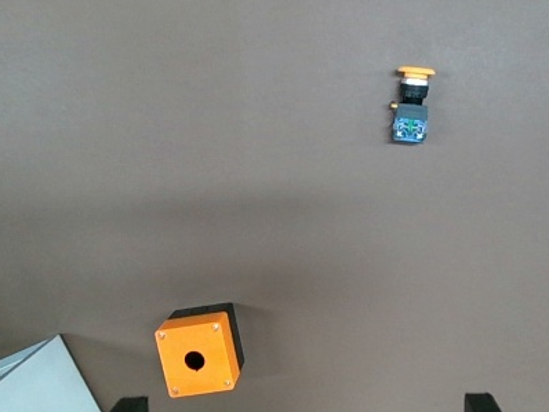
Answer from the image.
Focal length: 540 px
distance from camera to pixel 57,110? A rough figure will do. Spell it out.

Sixty-one centimetres

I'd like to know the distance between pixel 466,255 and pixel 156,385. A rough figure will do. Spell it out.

Forty centimetres

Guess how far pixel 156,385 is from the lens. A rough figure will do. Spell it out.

Sixty-five centimetres

